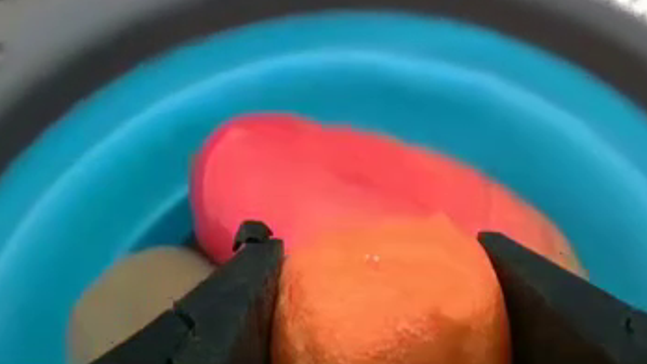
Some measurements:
Operator: Check if point (599, 123) is closer to camera than point (123, 123). (yes/no)
Robot: yes
Operator: need distance the round orange fruit at (389, 353) to point (437, 130)
Robot: The distance separating the round orange fruit at (389, 353) and point (437, 130) is roughly 10.3 cm.
Operator: From where this photo was taken, how far away is point (88, 86)?
Robot: Point (88, 86) lies at roughly 16.2 cm from the camera.
Operator: Camera-to-round orange fruit at (389, 353) range?
Robot: Along the camera's viewing axis, the round orange fruit at (389, 353) is 8.0 cm out.
Operator: Estimate depth: point (270, 294).
Robot: The distance from the camera to point (270, 294) is 8.6 cm.
Operator: Could you work out the distance between point (592, 264) and point (88, 86)?
Robot: The segment joining point (592, 264) and point (88, 86) has a length of 14.0 cm.
Operator: Measure how far point (270, 294) and point (144, 110) are from each other.
Robot: Measured in 3D, the distance from point (270, 294) to point (144, 110) is 10.5 cm.
